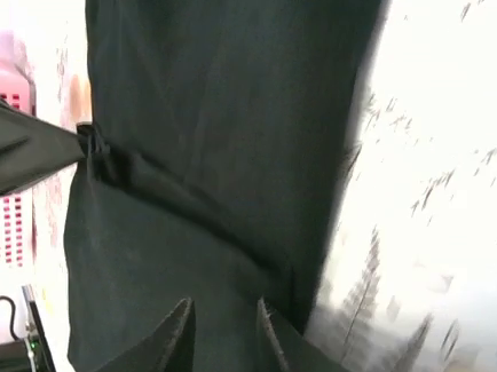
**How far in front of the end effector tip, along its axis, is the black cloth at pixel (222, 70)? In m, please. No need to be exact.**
~0.08 meters

